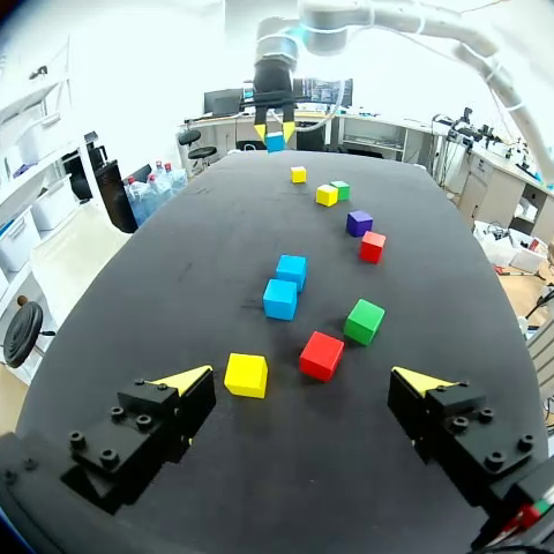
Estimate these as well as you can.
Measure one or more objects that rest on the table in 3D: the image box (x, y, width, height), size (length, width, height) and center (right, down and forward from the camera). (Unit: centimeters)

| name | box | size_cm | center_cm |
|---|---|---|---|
| yellow cube | [224, 353, 44, 45] | [3.3, 3.1, 3.0] | [-2.7, 9.0, 20.2] |
| red cube | [300, 331, 44, 51] | [3.4, 3.2, 2.8] | [4.0, 7.6, 21.2] |
| green cube | [344, 299, 41, 47] | [3.2, 3.1, 2.9] | [8.8, 4.9, 23.5] |

